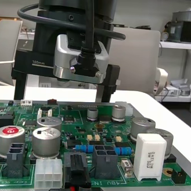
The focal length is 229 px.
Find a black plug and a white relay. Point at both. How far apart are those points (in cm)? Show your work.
Black plug: pixel (76, 172), depth ≈ 11.1 cm
White relay: pixel (150, 155), depth ≈ 13.0 cm
Offset in the image plane ≈ 4.2 cm
Depth offset = 13.0 − 11.1 = 1.9 cm
Distance = √(offset in the image plane² + depth offset²) = √(4.2² + 1.9²) = 4.6 cm
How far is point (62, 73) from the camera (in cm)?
17.0
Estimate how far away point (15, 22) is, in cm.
172.6
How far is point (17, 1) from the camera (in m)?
2.56
